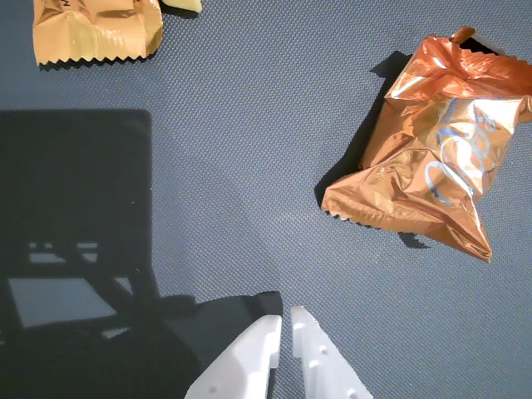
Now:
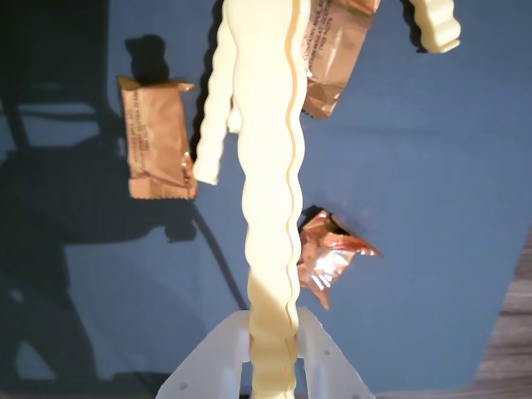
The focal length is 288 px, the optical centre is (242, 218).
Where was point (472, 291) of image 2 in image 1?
out of view
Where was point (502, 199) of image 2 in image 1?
out of view
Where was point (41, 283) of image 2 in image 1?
out of view
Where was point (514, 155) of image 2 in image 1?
out of view
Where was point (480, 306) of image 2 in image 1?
out of view
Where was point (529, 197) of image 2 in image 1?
out of view
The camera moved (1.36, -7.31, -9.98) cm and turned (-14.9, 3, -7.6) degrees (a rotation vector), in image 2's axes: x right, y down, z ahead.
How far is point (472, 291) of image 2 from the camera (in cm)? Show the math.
In image 1: out of view, so can't triangulate
Depth ≈ 18.8 cm
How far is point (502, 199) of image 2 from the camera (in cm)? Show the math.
In image 1: out of view, so can't triangulate
Depth ≈ 16.8 cm
